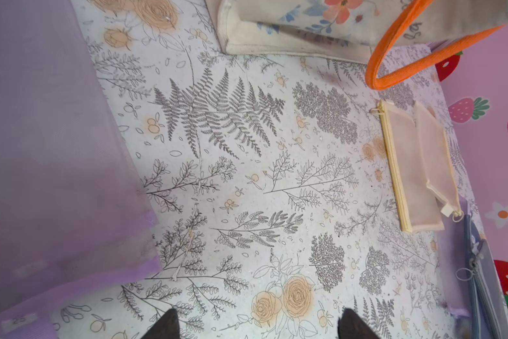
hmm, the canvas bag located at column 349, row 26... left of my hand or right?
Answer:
Easy: right.
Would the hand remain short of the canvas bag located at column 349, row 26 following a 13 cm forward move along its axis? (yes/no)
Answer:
yes
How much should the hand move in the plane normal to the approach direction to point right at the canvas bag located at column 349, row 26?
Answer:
Shift 10.1 cm to the right and 13.7 cm up.
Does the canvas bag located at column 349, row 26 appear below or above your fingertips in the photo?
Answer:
In the photo, the canvas bag located at column 349, row 26 is above the fingertips.
